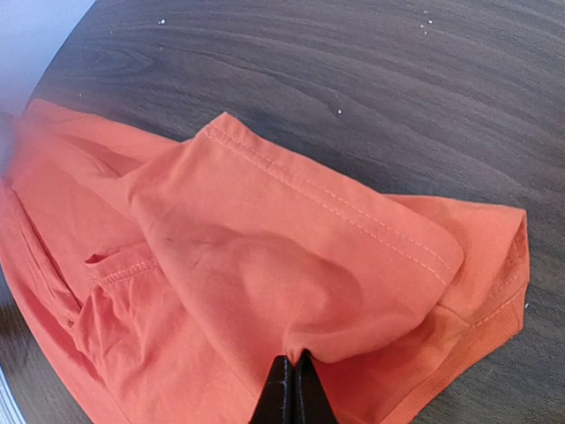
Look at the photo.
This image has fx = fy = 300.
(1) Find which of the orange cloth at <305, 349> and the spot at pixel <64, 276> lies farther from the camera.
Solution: That would be the spot at pixel <64, 276>.
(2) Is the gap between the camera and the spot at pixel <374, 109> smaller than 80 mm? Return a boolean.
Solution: false
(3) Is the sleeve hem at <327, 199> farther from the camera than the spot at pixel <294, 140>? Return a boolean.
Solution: false
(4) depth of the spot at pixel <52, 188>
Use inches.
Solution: Its depth is about 10.4 in.
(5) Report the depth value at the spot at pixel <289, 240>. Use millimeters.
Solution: I'd estimate 140 mm.
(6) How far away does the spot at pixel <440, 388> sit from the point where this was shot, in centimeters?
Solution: Depth: 11.2 cm.
